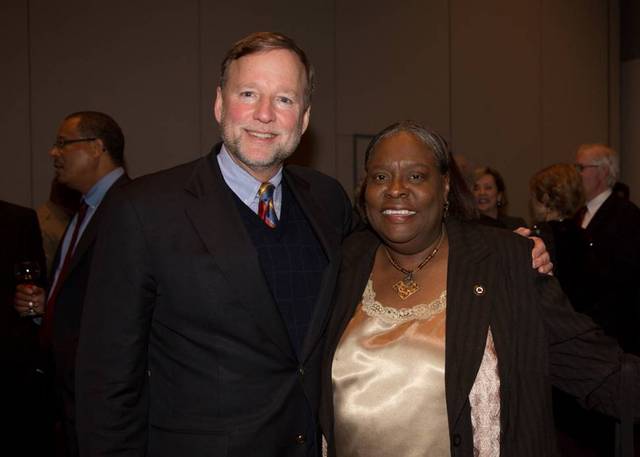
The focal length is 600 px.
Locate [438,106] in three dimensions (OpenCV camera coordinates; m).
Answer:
(1.34, -1.38, 6.82)

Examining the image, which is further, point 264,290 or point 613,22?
point 613,22

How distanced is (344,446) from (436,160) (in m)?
0.94

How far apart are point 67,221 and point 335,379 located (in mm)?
2964

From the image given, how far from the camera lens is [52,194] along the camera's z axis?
4.30 meters

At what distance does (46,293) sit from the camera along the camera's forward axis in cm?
285

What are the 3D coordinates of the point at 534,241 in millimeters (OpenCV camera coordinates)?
(671, 41, 1890)

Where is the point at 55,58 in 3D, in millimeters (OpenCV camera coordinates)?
(-2162, -1390, 4938)

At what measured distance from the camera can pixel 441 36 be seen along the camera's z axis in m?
6.78

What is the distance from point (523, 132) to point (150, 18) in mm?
4566

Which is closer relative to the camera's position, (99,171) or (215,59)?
(99,171)

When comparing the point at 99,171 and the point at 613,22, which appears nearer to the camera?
the point at 99,171

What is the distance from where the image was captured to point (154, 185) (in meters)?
1.69

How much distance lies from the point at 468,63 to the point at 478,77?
210 millimetres

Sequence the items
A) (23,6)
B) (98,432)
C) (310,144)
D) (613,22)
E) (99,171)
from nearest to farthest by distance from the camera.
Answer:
(98,432) → (99,171) → (23,6) → (310,144) → (613,22)

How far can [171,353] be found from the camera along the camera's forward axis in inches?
65.8

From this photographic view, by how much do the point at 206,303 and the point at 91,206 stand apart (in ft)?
5.21

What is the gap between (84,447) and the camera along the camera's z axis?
1651 mm

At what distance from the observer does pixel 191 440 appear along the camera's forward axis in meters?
1.62

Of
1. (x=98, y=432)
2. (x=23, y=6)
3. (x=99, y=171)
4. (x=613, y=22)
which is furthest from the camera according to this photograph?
(x=613, y=22)

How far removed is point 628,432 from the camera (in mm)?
1631

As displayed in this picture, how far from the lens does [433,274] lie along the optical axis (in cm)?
196

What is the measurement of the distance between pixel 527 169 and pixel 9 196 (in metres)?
5.71
